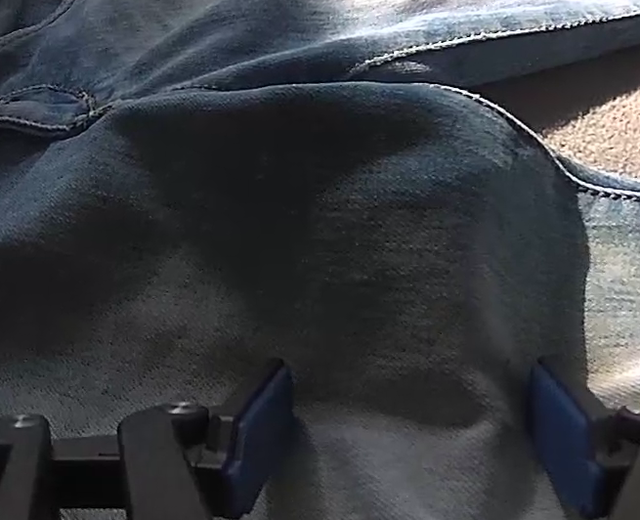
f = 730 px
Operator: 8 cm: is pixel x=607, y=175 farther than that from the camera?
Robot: yes
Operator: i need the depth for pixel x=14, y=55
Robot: 27.6 cm
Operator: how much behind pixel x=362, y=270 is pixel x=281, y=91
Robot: 3.0 cm
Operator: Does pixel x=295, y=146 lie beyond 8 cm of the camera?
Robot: yes
